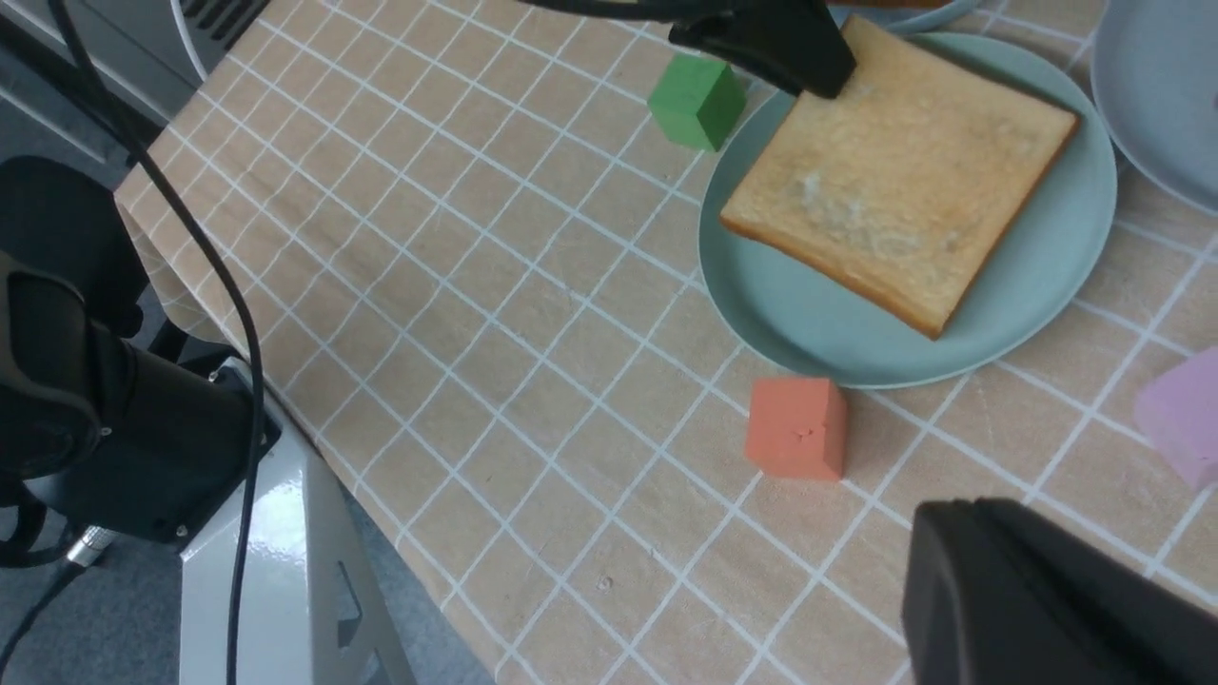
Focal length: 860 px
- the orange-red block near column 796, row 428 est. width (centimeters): 4.4
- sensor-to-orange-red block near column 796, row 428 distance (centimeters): 36.4
